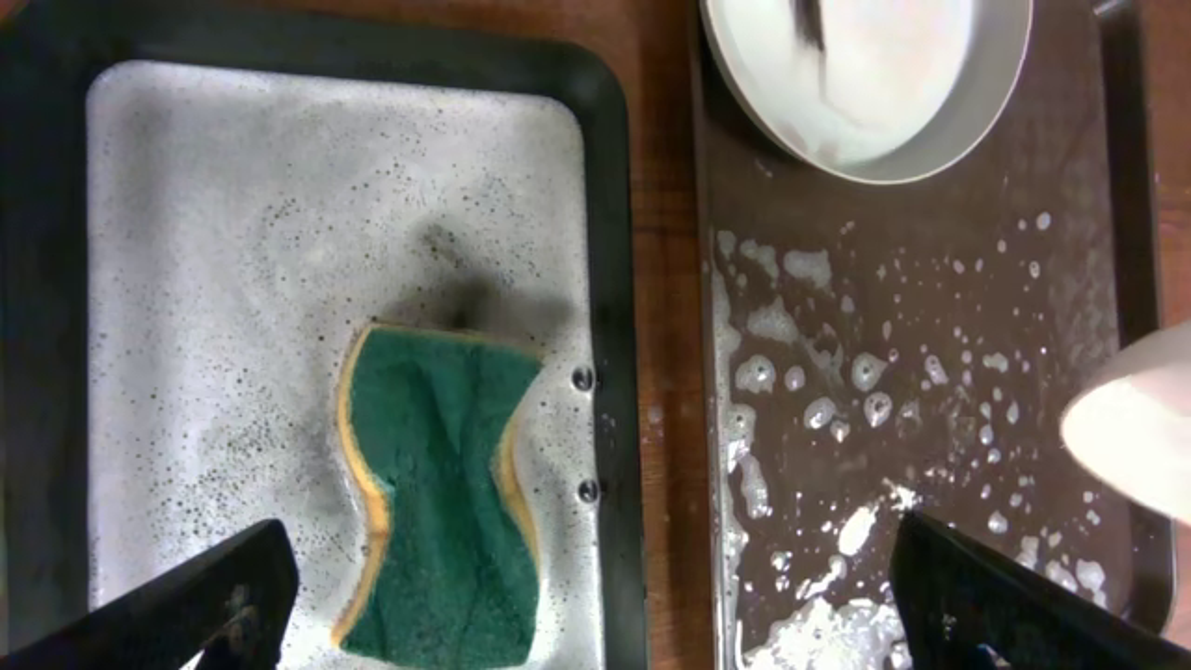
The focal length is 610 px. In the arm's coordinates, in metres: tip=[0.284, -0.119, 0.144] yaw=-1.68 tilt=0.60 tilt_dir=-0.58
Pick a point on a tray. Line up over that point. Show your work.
Tray: at (912, 278)
Spot straight below the gripper: (487, 453)
Gap right in the picture: about 0.221 m
Gap up in the picture: about 0.083 m
Picture right, in the arm's axes = (cos(yaw), sin(yaw)) = (cos(-1.68), sin(-1.68)) = (-0.109, -0.994)
Picture up, in the arm's axes = (-sin(yaw), cos(yaw)) = (0.994, -0.109)
Move = gap right * picture right + gap up * picture up = 0.221 * (-0.109, -0.994) + 0.083 * (0.994, -0.109) = (0.058, -0.229) m
New position = tip + move = (0.284, -0.119) + (0.058, -0.229) = (0.342, -0.348) m
Length of the move = sqrt(0.058^2 + (-0.229)^2) = 0.236 m
Lined up before moving (within 0.02 m)? 0.236 >= 0.02, so no
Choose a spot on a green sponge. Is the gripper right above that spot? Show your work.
Green sponge: at (440, 613)
Spot straight below the gripper: (487, 453)
Gap right in the picture: about -0.015 m
Gap up in the picture: about -0.055 m
Picture right, in the arm's axes = (cos(yaw), sin(yaw)) = (cos(-1.68), sin(-1.68)) = (-0.109, -0.994)
Picture up, in the arm's axes = (-sin(yaw), cos(yaw)) = (0.994, -0.109)
Move = gap right * picture right + gap up * picture up = -0.015 * (-0.109, -0.994) + (-0.055) * (0.994, -0.109) = (-0.053, 0.021) m
New position = tip + move = (0.284, -0.119) + (-0.053, 0.021) = (0.231, -0.098) m
Length of the move = sqrt((-0.053)^2 + 0.021^2) = 0.057 m
Lined up (within 0.02 m)? 0.057 >= 0.02, so no
